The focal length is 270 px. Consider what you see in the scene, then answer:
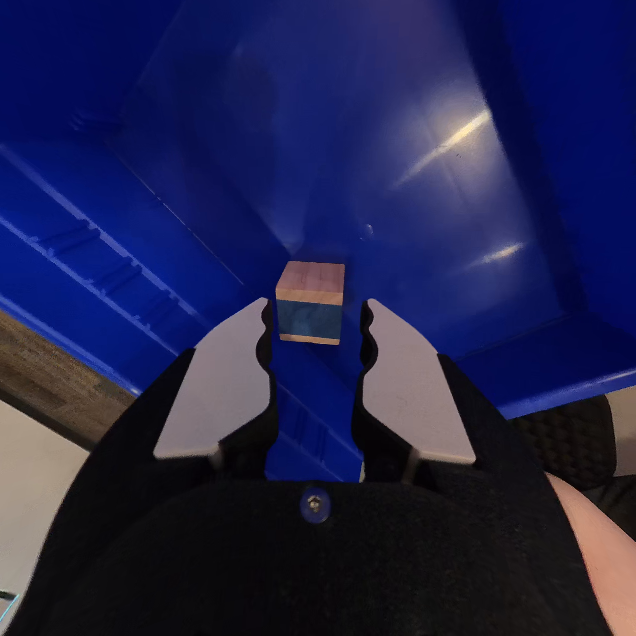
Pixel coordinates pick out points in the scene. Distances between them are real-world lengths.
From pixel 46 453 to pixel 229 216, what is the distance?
2.454 m

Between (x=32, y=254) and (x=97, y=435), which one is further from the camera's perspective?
(x=97, y=435)

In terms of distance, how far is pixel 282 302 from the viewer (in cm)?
15.2

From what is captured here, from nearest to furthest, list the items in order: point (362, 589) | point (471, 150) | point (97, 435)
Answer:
point (362, 589) < point (471, 150) < point (97, 435)

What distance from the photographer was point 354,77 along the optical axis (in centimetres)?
12.6

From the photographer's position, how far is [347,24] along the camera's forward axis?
116 mm

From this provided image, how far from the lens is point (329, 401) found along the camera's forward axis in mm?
219

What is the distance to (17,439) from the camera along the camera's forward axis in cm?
162.6

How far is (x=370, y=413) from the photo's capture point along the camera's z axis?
7.1 cm

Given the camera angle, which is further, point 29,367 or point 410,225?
point 29,367

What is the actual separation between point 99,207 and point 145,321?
63 millimetres

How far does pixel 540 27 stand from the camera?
9.9 centimetres

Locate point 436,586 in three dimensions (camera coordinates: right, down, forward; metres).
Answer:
(0.018, 0.041, 0.041)

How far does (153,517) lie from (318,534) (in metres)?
0.029

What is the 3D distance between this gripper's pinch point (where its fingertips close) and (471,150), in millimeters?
112

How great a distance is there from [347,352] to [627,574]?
0.267 meters

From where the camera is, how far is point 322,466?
18.4cm

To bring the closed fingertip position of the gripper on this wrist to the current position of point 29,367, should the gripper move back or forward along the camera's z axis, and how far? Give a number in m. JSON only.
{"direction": "forward", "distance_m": 1.372}

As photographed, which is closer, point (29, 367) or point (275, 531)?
point (275, 531)

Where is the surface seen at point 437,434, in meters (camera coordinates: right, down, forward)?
(0.030, 0.029, 0.067)

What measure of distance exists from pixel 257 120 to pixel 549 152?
14.6 centimetres

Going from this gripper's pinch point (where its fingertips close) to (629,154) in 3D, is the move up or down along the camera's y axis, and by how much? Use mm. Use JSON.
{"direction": "up", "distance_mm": 51}

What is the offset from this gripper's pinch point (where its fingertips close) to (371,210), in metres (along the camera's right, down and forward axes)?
(0.033, -0.056, 0.014)

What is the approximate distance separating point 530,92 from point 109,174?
0.213 metres

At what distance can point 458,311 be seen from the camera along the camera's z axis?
190 mm

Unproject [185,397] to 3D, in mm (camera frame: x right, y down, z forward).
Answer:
(-37, 22, 74)

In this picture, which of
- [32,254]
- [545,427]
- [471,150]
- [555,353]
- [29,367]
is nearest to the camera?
[32,254]
